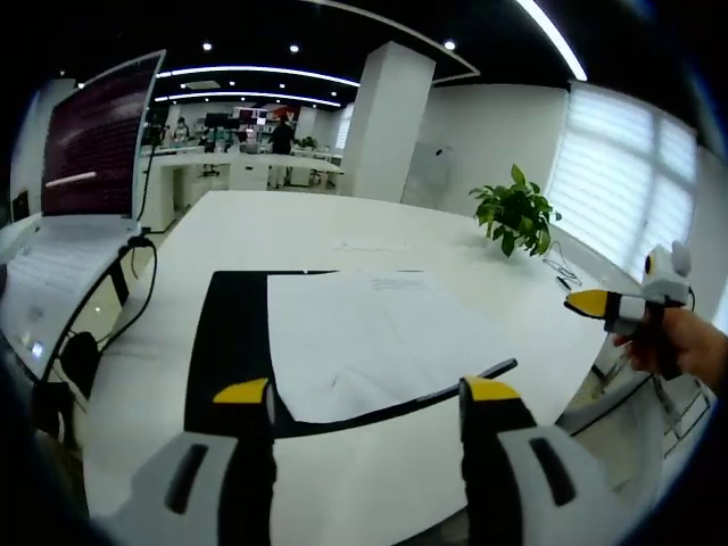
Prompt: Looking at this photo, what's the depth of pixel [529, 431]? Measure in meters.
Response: around 0.051 meters

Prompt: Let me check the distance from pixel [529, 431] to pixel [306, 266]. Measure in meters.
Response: around 0.473 meters

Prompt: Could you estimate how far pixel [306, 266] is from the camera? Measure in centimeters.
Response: around 48.5 centimeters

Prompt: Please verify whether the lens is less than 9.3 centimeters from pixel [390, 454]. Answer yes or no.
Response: no

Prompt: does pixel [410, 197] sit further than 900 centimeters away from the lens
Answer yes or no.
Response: no

